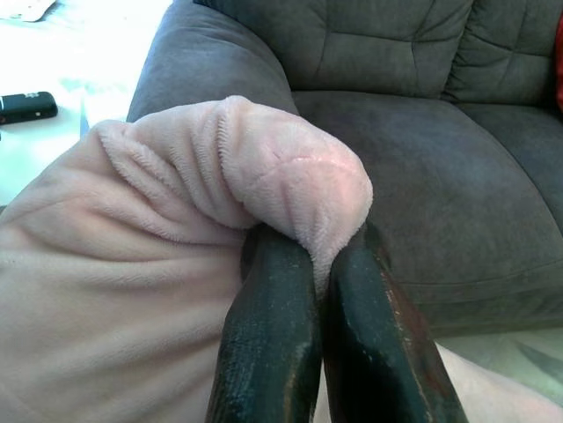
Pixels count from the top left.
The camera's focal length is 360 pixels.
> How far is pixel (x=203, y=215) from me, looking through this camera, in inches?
Approximately 3.9 in.
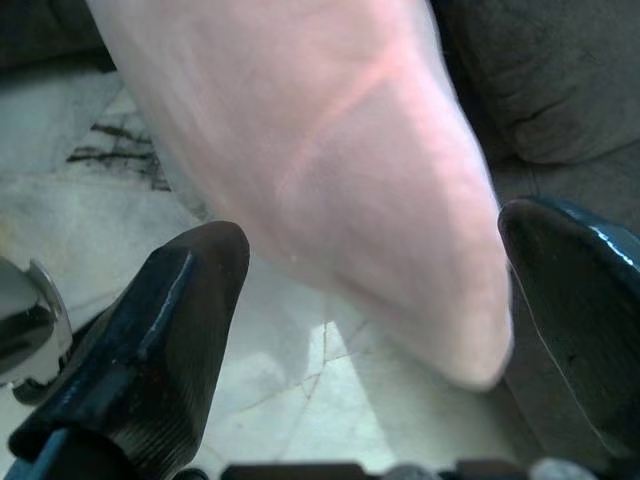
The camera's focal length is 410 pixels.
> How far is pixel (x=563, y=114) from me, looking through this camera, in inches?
Approximately 11.3 in.
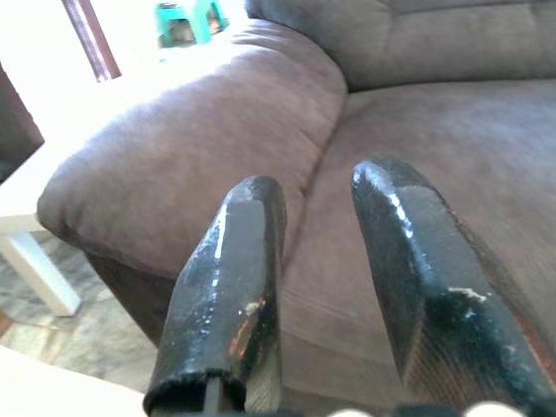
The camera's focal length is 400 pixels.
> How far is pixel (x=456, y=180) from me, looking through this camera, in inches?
Approximately 18.0 in.
